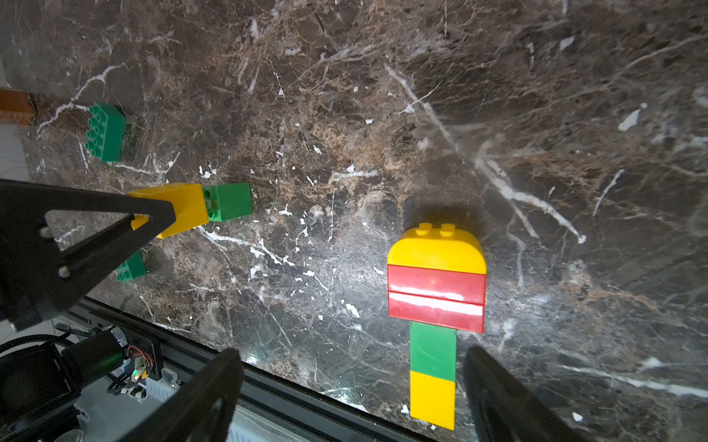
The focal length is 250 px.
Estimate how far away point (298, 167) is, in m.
0.232
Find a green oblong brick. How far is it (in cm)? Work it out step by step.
Position in the image: (105, 132)
Edges: (102, 161), (109, 104)
Size in pixels = sqrt((109 - 102)^2 + (161 - 104)^2) = 57 px
Real size: about 7.1 cm
Depth = focal length * real size / size in pixels = 250 * 7.1 / 57 = 31.1 cm
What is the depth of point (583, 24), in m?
0.141
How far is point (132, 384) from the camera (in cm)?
42.4
